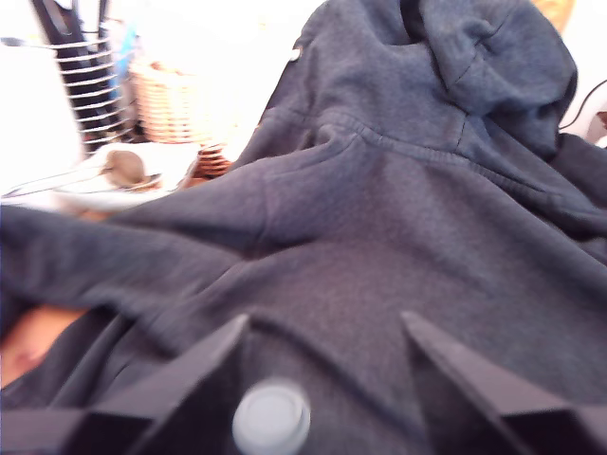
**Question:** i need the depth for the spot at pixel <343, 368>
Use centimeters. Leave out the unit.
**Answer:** 25.6

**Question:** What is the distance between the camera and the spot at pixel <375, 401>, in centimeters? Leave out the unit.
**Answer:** 23.9

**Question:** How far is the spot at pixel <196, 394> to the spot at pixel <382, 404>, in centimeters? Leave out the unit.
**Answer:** 17.0

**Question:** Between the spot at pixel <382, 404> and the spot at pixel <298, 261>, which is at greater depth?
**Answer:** spot at pixel <298, 261>

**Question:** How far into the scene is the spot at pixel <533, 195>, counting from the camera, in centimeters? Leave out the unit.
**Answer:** 37.0

